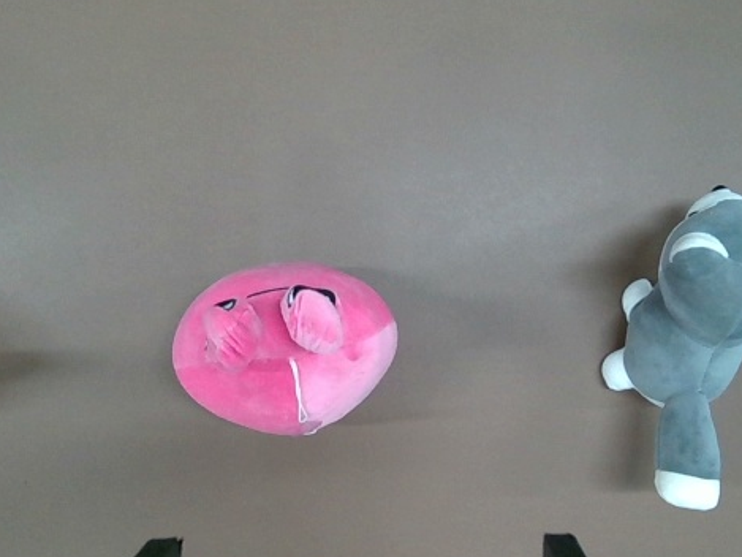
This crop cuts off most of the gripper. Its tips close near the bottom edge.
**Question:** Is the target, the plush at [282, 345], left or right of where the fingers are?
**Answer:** left

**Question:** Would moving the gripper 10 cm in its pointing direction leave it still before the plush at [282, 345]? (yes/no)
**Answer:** Yes.

